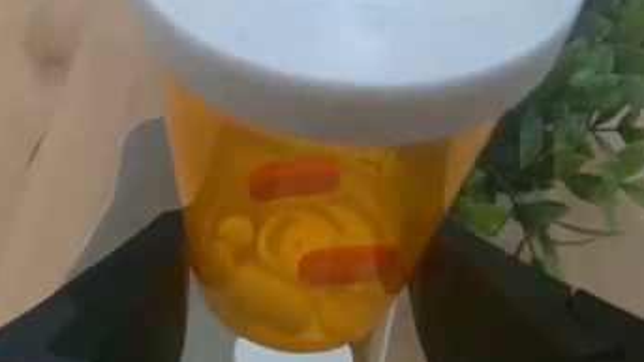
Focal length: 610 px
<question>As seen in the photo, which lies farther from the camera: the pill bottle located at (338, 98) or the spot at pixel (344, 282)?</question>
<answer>The spot at pixel (344, 282)</answer>
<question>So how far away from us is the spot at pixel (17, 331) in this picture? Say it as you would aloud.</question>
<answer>Six centimetres</answer>
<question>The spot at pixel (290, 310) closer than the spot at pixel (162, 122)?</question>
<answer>Yep</answer>
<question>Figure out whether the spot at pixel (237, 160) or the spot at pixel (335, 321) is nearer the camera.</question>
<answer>The spot at pixel (237, 160)</answer>
